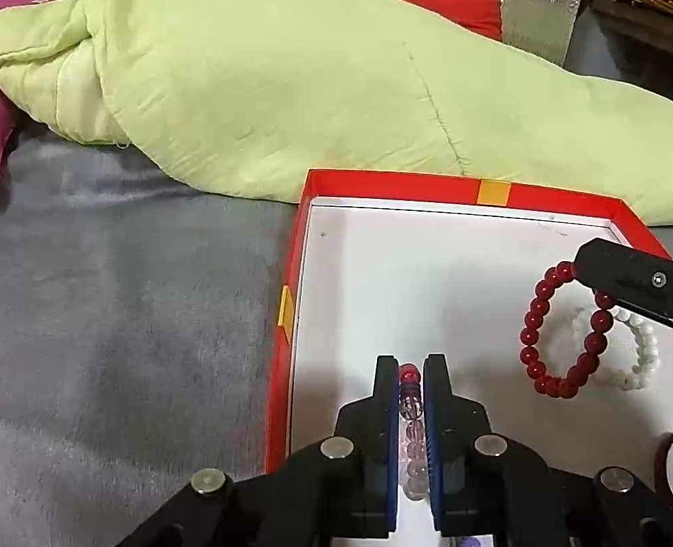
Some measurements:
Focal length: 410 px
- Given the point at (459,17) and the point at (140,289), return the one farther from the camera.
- the point at (459,17)
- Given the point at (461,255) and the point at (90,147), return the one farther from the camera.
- the point at (90,147)
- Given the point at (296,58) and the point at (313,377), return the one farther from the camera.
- the point at (296,58)
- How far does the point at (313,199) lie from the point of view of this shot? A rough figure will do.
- 11 in
